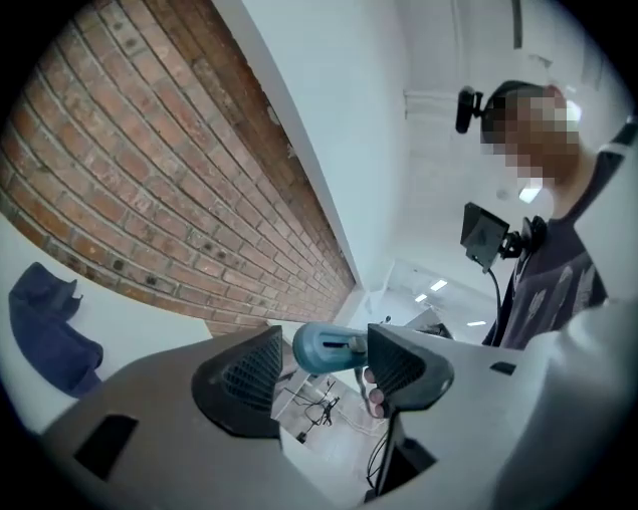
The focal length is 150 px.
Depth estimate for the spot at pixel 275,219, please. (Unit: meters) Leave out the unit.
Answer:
0.616
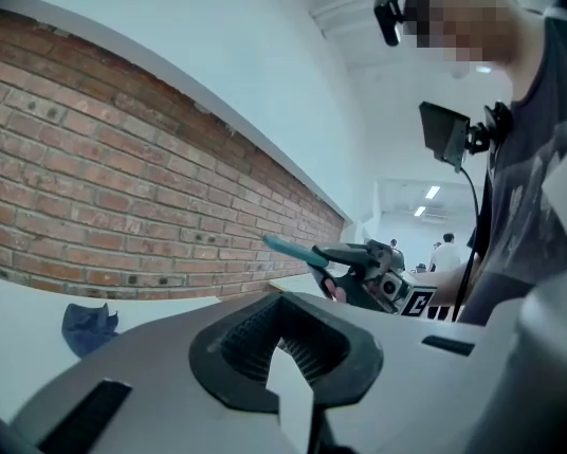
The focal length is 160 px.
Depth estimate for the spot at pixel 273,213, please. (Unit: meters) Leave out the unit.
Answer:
0.908
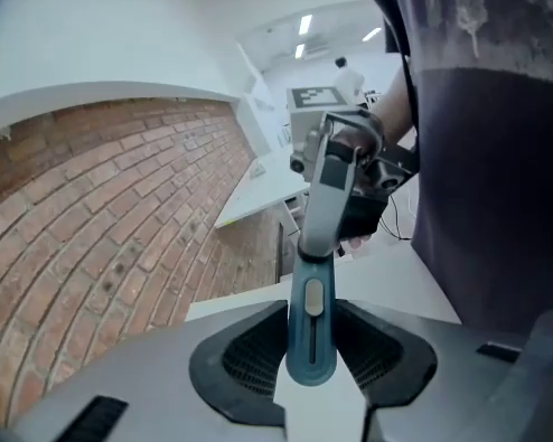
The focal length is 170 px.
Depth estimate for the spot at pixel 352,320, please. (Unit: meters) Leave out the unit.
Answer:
0.076
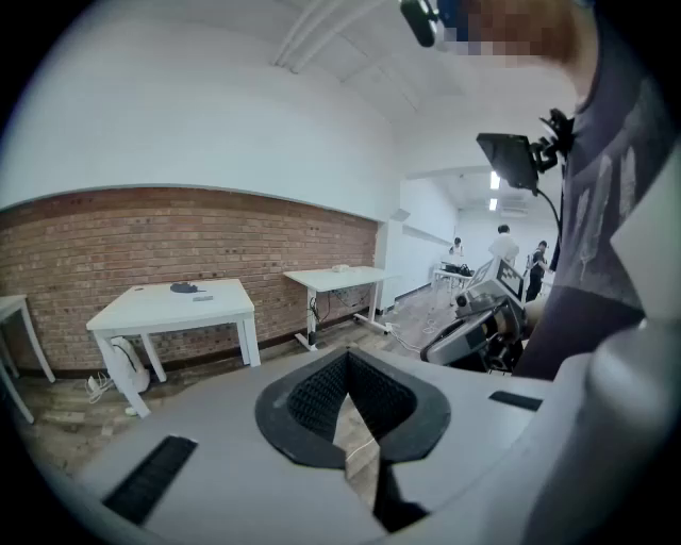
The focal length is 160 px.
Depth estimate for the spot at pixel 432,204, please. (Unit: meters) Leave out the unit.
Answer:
3.398
